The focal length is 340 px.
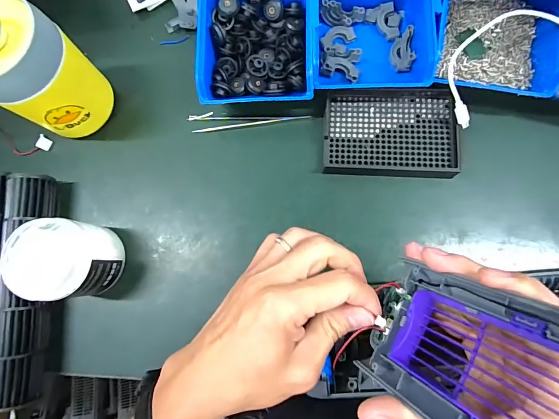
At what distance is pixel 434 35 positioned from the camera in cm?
31.5

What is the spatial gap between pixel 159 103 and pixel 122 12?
0.138 m

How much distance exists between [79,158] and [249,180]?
0.210 metres

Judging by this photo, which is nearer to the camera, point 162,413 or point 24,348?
point 162,413

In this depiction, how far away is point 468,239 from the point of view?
1.165 ft

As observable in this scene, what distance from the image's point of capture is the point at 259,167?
0.385 meters

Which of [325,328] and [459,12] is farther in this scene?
[459,12]

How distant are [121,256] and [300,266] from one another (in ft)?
0.745

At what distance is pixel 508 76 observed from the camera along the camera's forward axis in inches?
13.86

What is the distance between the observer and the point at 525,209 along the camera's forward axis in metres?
0.353

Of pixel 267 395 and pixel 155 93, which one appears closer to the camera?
pixel 267 395

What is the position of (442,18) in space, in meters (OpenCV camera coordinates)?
(0.154, -0.180, 0.321)

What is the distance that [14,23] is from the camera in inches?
11.27

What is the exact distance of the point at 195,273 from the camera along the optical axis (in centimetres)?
36.3

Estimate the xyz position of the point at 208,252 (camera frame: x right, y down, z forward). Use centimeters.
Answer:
(-7.6, 4.5, 36.5)

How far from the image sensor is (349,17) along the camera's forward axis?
0.382m

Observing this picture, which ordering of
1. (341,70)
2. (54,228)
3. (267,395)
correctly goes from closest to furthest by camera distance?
(267,395) → (54,228) → (341,70)

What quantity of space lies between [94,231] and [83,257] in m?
0.030

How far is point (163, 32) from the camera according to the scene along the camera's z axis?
418 millimetres

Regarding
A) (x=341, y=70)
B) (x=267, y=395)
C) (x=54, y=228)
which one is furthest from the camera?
(x=341, y=70)

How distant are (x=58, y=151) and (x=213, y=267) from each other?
238mm

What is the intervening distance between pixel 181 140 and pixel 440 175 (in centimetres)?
28.4

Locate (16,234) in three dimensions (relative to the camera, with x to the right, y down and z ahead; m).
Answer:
(-0.242, 0.022, 0.311)
